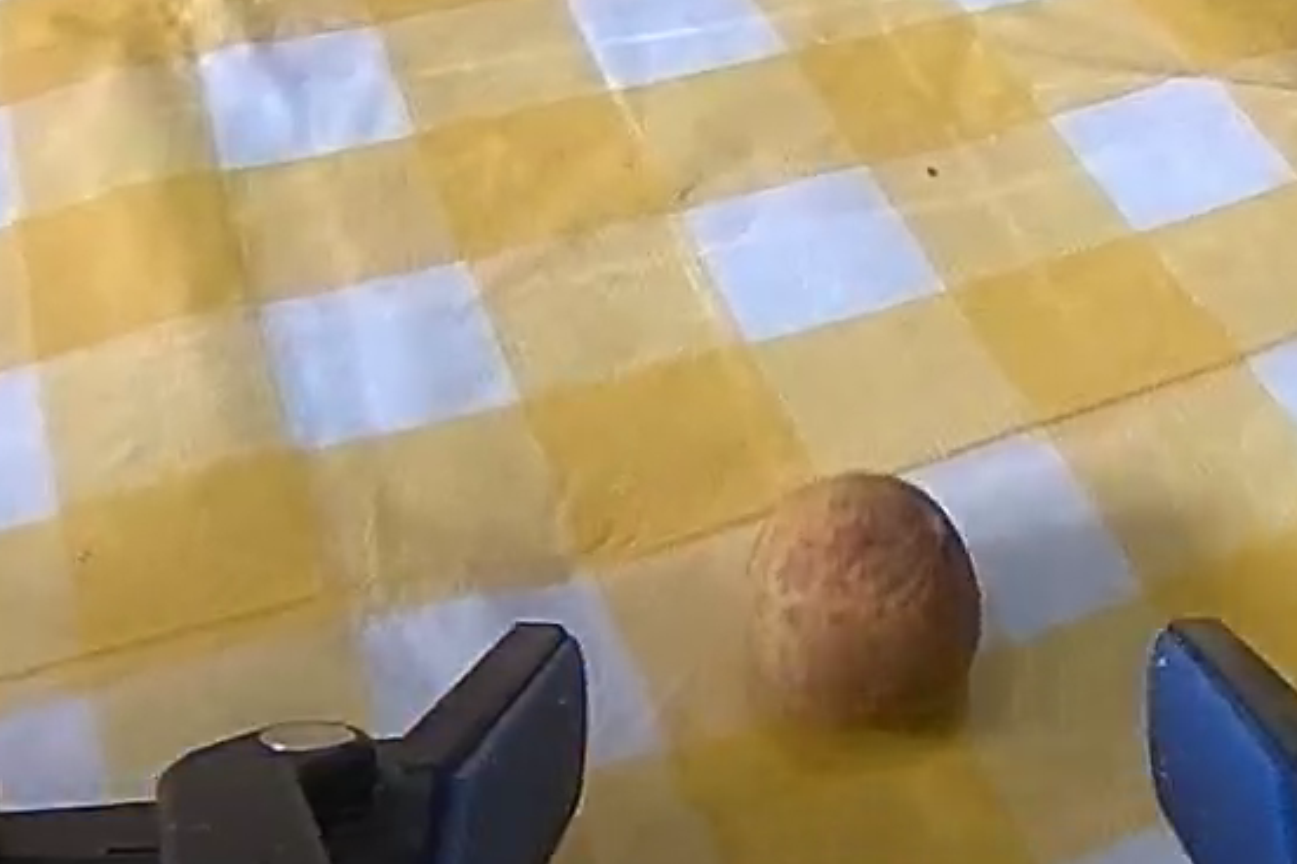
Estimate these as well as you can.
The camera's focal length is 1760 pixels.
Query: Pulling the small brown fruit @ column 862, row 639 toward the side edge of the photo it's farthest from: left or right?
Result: Left.
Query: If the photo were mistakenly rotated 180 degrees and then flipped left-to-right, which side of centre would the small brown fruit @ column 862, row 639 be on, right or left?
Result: Right.
